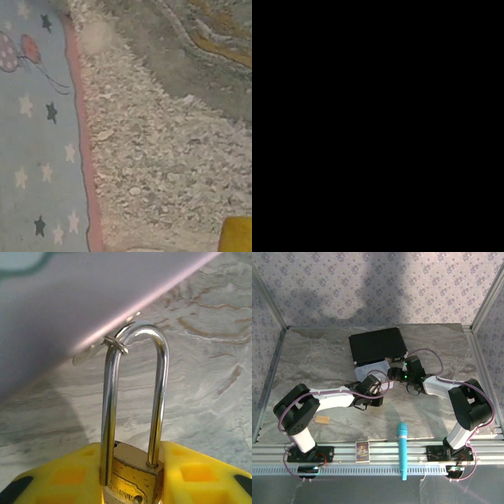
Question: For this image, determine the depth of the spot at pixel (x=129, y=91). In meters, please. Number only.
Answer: 0.157

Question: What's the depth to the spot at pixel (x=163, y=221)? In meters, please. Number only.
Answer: 0.149

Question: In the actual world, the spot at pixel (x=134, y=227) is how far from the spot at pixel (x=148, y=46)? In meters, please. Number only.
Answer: 0.058

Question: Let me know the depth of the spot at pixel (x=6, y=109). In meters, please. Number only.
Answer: 0.116

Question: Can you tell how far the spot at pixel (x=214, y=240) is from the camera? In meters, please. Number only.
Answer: 0.143

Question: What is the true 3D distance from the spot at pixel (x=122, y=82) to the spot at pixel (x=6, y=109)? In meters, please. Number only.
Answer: 0.052

